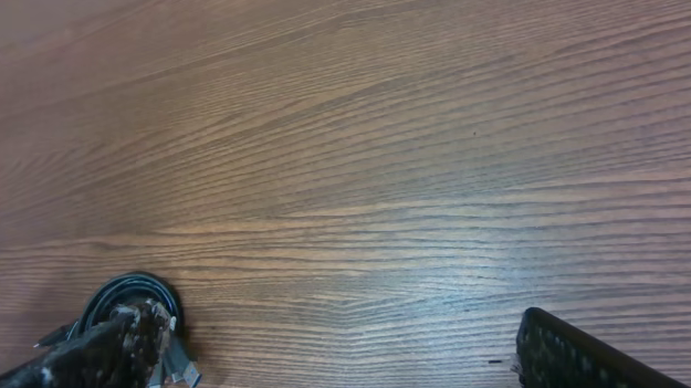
| the point at <688, 165> z-depth | 22.8 centimetres |
| farther of the point at <604, 261> and the point at <615, 65> | the point at <615, 65> |
| the point at <475, 124>-to-point at <253, 81> depth gap | 10.2 centimetres |
| depth reading for the point at <482, 125> | 28.3 centimetres |
| the point at <331, 125> observed depth | 33.0 centimetres |
